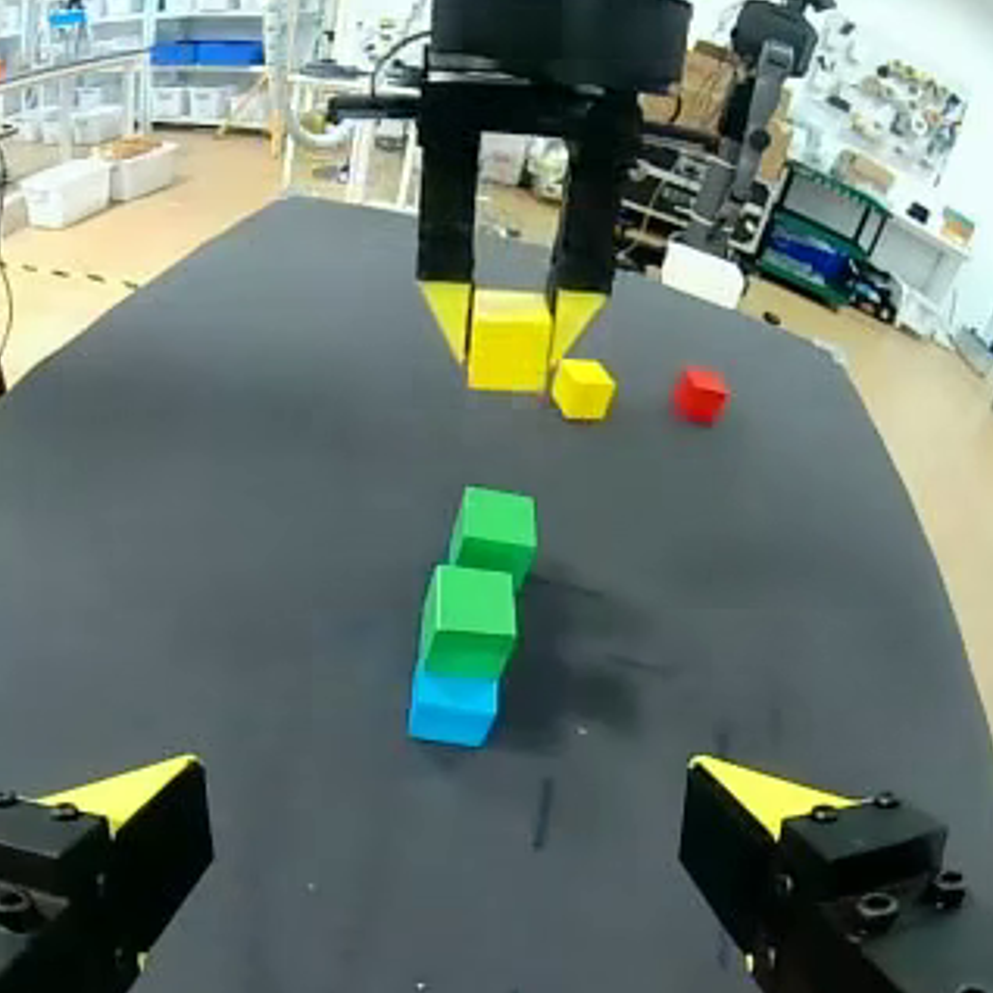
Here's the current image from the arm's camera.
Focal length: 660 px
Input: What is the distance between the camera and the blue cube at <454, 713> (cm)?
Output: That's 24.4 centimeters.
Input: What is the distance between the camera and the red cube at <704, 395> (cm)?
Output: That's 46.7 centimeters.
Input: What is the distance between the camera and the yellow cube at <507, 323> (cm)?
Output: That's 23.9 centimeters.
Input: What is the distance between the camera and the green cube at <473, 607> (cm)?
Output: That's 23.7 centimeters.
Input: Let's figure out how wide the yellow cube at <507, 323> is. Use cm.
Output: 2.9 centimeters wide.
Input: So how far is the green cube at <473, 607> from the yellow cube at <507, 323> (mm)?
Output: Approximately 106 millimeters.
